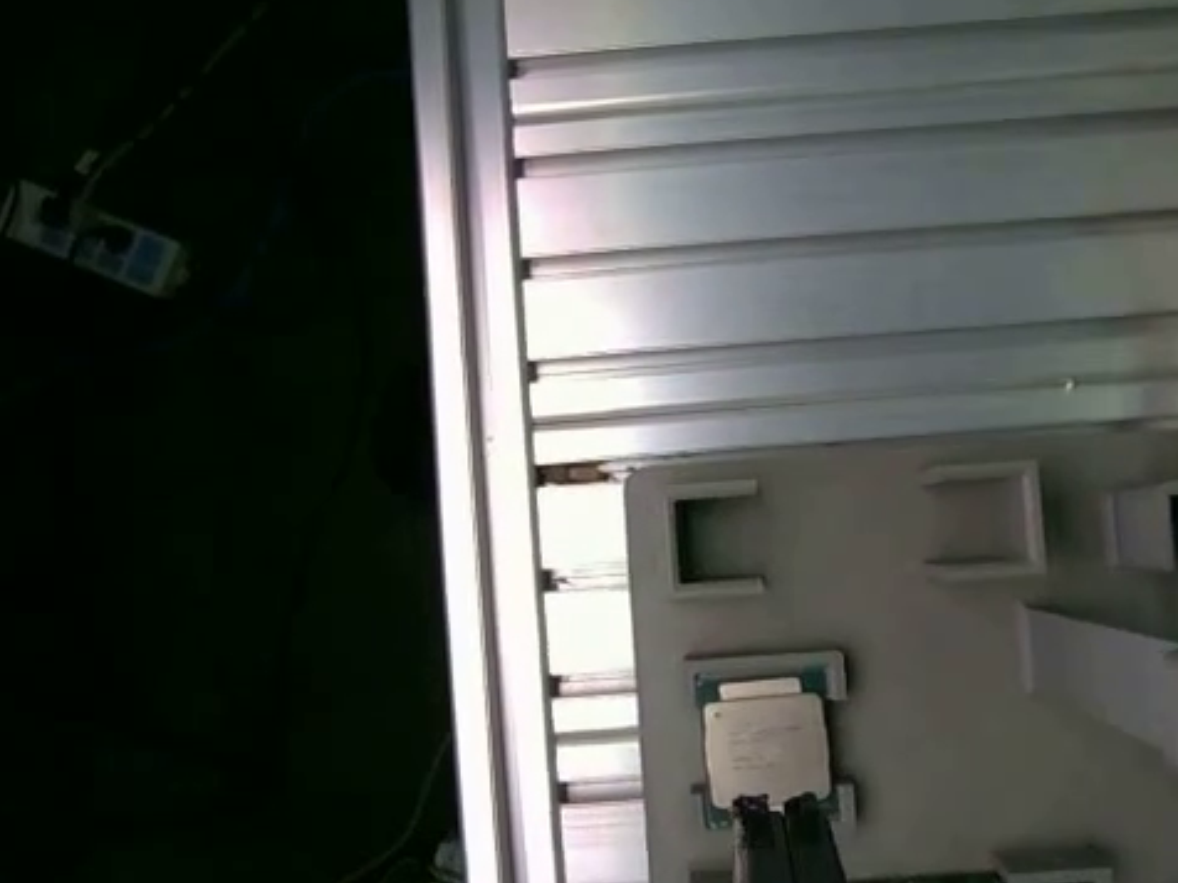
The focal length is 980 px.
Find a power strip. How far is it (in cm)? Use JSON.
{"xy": [102, 243], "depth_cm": 119.7}
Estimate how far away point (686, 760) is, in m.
0.358
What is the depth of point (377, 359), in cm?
119.2
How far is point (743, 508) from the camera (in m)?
0.364
